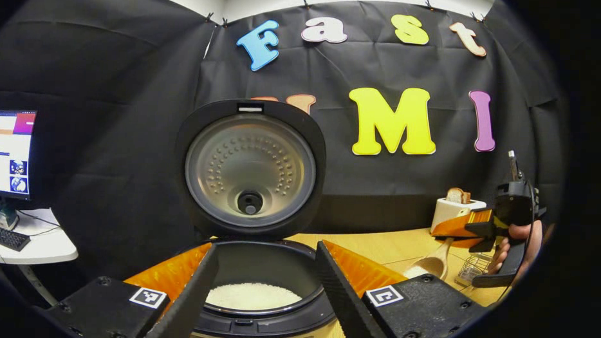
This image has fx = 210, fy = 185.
Could you estimate how far the raised lid at (250, 167) is from the camera (inches)? Format: JSON
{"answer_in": 11.7}

In this picture, how far from the camera is the point at (373, 131) (inches)? Format: JSON
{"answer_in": 28.5}

If I'm looking through this camera, how far away is the point at (355, 192) (inches)? Format: JSON
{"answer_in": 29.1}

If I drew a straight line from the raised lid at (250, 167) to the point at (403, 142), how long would it be (inches)? Format: JSON
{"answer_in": 24.2}

How far is the point at (373, 131) away from the point at (277, 116) (inches)? Format: JSON
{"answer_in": 22.3}

How far apart, point to point, are the point at (365, 150) and the point at (361, 161) (inches)? Format: JSON
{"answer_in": 2.0}

Could you figure out which of the point at (297, 145) and the point at (361, 161) is farther away? Format: JSON
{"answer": "point at (361, 161)"}

